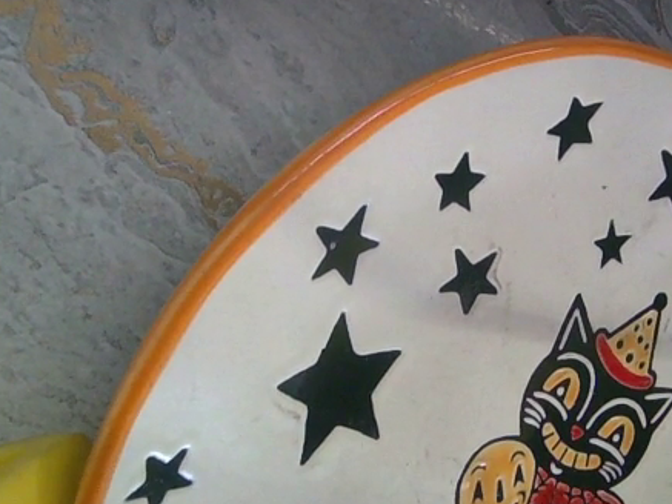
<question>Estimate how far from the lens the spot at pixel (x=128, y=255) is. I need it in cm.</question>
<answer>Depth: 11.0 cm.</answer>
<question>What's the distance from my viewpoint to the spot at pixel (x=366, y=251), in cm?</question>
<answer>The depth is 10.8 cm.</answer>
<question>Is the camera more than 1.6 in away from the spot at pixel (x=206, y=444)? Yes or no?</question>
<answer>yes</answer>
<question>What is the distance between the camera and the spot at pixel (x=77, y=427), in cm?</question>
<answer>Estimated at 10.9 cm.</answer>
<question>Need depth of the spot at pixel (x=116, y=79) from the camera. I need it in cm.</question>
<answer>10.6 cm from the camera.</answer>
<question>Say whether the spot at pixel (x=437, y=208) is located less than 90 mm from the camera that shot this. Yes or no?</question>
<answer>no</answer>
